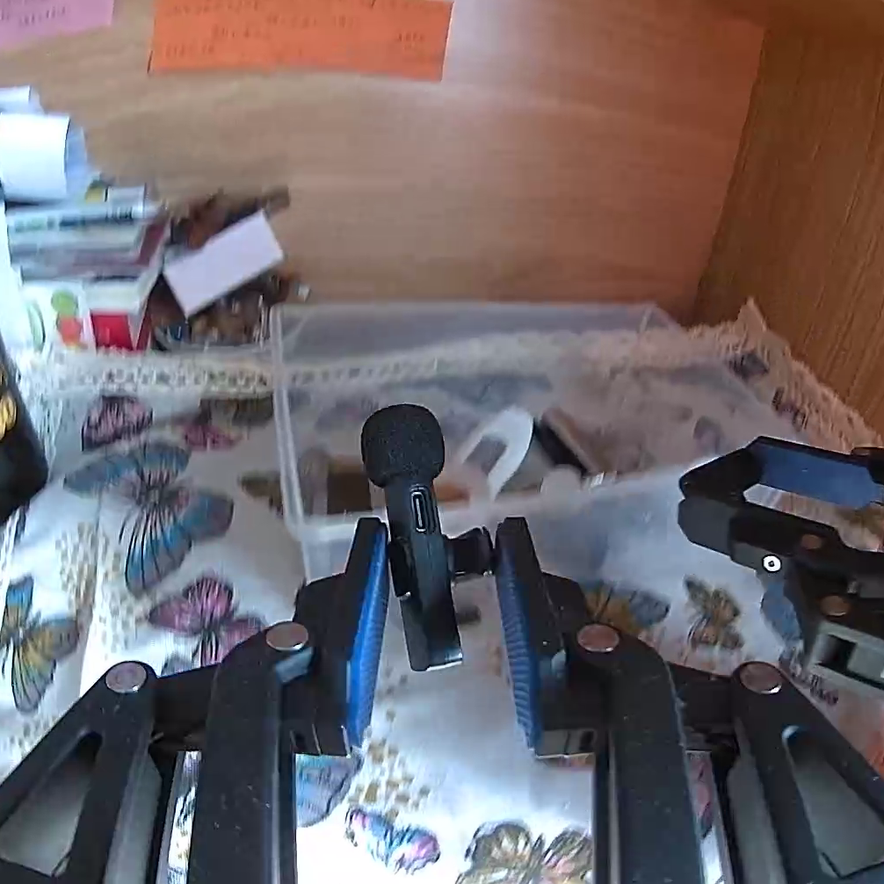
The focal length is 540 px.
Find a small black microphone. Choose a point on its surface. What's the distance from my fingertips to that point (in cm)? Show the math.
Where the fingertips would meet: pixel (444, 539), depth ≈ 13.1 cm
Small black microphone: pixel (402, 444), depth ≈ 12.6 cm
Forward = object depth - fingertip depth = 12.6 - 13.1 = -0.5 cm
Right of the fingertips ≈ -1.0 cm
Down from the fingertips ≈ -2.4 cm
Total distance = sqrt(forward^2 + right^2 + down^2) = sqrt((-0.5)^2 + (-1.0)^2 + (-2.4)^2) = 2.6 cm
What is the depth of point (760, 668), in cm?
6.5
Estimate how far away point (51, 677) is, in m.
0.15
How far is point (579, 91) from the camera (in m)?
0.37
